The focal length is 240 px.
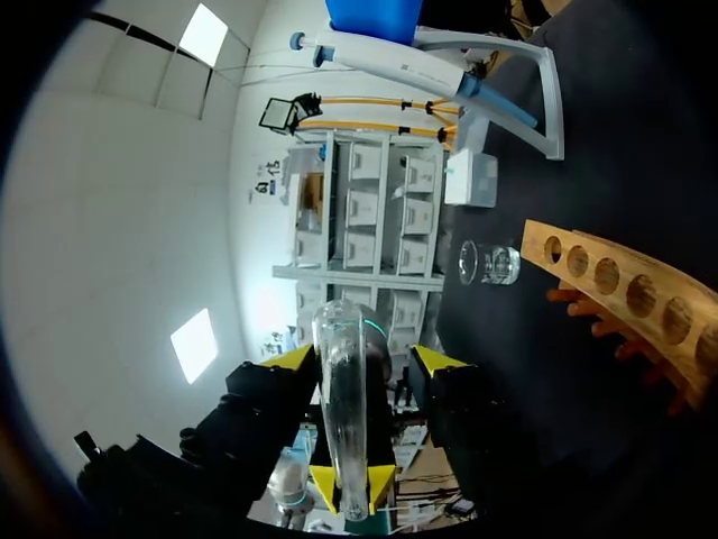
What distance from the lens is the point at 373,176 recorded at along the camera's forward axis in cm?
169.9

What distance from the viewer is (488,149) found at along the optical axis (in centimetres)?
39.1

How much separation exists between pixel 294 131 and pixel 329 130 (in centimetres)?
26.0

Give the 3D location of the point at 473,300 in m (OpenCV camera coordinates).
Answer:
(0.236, 0.081, 0.463)

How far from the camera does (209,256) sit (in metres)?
2.111

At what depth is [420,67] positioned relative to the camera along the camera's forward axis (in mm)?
129

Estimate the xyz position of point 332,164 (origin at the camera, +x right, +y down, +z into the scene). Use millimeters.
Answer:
(-250, -792, 1794)

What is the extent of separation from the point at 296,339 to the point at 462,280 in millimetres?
2048

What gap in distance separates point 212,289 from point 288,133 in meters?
1.812

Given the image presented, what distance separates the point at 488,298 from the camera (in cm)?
39.7

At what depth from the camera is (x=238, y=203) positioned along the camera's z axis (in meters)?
2.316

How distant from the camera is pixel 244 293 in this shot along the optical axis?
2609mm

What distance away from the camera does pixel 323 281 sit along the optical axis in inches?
75.42

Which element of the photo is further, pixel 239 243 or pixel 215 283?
pixel 239 243

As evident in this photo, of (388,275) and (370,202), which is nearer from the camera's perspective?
(370,202)

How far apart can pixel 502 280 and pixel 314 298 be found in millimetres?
1847

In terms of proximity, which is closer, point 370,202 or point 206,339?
point 370,202

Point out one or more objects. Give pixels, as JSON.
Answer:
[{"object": "glass beaker", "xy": [489, 262]}]
